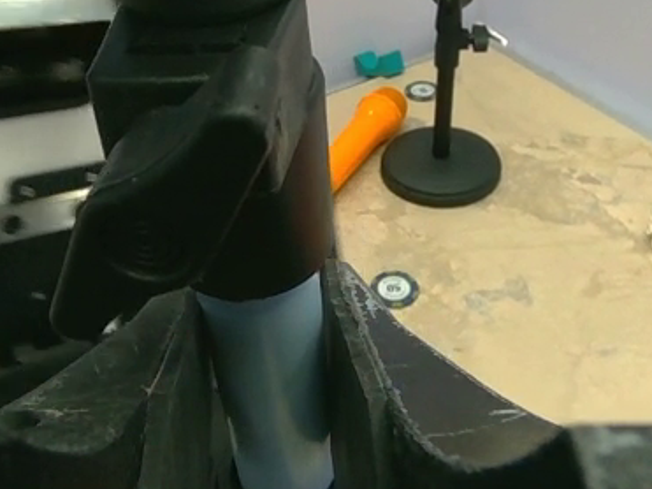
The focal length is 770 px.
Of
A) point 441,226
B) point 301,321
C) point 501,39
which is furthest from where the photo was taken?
point 501,39

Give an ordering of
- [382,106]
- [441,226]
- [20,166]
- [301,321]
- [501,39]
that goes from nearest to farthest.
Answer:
[301,321] < [20,166] < [441,226] < [382,106] < [501,39]

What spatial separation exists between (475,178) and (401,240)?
3.93 inches

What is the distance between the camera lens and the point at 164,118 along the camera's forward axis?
0.314 feet

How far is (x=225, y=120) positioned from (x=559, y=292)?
22.58 inches

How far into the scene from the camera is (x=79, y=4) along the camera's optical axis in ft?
0.600

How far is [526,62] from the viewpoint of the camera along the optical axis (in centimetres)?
91.9

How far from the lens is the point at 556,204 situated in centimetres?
70.5

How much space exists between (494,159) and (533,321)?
0.192 m

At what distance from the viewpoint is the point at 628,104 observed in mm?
814

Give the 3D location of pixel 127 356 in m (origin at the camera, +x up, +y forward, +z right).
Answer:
(-0.015, 0.101, -0.026)

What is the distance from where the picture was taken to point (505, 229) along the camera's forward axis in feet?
2.241

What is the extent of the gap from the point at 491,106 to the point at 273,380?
0.752 m

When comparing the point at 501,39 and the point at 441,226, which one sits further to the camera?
the point at 501,39

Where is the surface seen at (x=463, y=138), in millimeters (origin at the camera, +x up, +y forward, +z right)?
(106, 761, 135)

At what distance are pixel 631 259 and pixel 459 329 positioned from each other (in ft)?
0.544

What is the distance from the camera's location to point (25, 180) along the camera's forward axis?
8.17 inches

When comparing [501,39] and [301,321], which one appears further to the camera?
[501,39]

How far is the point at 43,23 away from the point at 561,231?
570 mm

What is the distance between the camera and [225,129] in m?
0.089

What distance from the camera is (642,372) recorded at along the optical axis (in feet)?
1.854

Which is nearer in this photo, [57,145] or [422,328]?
[57,145]

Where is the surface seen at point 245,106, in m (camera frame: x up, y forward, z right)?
(0.016, 0.090, -0.010)
